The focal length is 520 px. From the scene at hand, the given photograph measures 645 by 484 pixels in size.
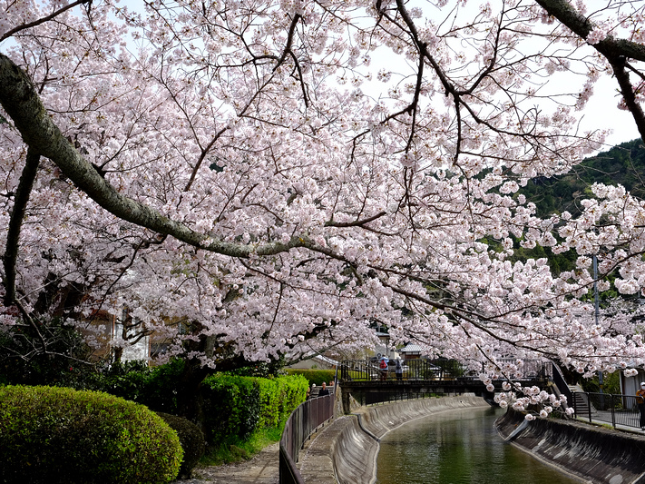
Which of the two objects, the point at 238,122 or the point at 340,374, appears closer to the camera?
the point at 238,122

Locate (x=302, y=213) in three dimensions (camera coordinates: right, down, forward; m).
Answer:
(-0.29, -0.42, 7.72)

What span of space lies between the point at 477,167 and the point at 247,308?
6840 millimetres

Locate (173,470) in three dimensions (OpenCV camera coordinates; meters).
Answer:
(-2.15, 3.30, 7.57)

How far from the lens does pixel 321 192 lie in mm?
10279

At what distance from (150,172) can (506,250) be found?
6667mm

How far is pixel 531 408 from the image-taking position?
85.2 feet

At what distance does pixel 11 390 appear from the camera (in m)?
7.34

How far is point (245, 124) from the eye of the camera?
31.3 ft

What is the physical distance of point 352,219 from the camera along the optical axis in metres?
9.98

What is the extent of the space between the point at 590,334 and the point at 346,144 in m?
5.08

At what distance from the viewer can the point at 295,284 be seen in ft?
30.0

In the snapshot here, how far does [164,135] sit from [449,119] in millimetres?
5606

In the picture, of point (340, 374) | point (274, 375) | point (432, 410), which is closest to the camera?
point (274, 375)

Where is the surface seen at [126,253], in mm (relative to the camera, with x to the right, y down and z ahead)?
(-4078, 246, 10952)

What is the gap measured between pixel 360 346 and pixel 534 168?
14.0 m

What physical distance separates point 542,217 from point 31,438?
7.84 meters

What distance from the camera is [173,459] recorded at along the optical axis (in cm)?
759

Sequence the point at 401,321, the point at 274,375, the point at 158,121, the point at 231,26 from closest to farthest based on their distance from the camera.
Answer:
1. the point at 231,26
2. the point at 158,121
3. the point at 401,321
4. the point at 274,375

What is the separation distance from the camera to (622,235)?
619 cm

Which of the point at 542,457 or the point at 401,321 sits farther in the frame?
the point at 542,457

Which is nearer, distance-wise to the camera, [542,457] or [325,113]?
[325,113]

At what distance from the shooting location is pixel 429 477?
15.9m
